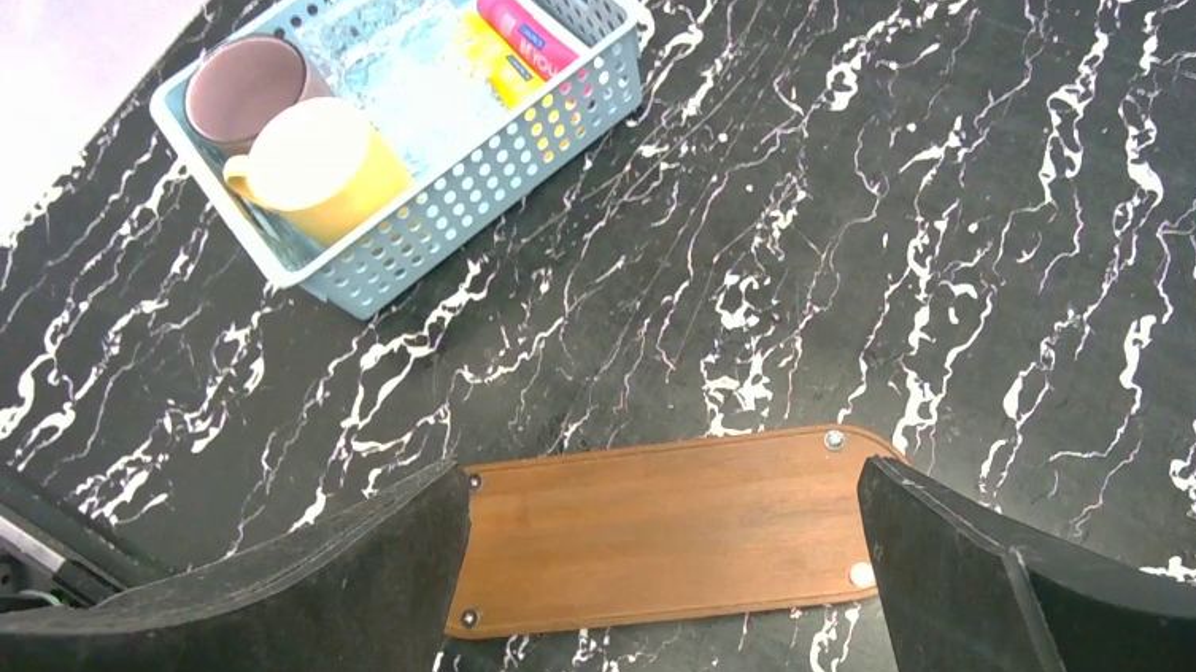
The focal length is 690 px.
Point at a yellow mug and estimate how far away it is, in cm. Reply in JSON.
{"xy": [320, 172], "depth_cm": 40.8}
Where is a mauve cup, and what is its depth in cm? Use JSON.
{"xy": [254, 77], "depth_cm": 46.4}
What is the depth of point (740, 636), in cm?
39.9
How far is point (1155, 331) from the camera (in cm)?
43.0
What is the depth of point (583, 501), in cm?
40.8
